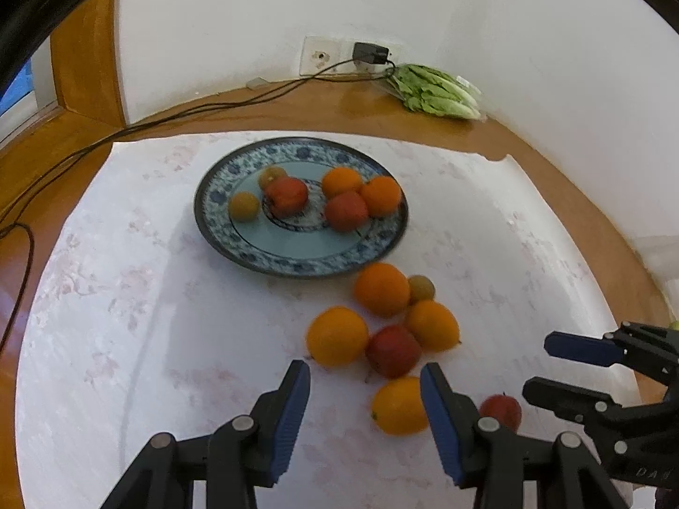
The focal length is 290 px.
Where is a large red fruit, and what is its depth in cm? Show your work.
Position in the image: (394, 351)
Edges: (374, 370), (411, 333)
Span in pixels = √((411 − 374)² + (370 − 333)²) = 52 px
Actual span ≈ 2.9 cm
Depth = focal length × actual span / span in pixels = 290 × 2.9 / 52 = 16.2 cm
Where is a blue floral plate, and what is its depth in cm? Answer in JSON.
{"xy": [300, 246], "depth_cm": 20.5}
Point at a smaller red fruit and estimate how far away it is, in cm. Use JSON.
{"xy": [503, 409], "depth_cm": 15.2}
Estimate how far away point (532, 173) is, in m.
0.439
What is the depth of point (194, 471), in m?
0.061
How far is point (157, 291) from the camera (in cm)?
16.1
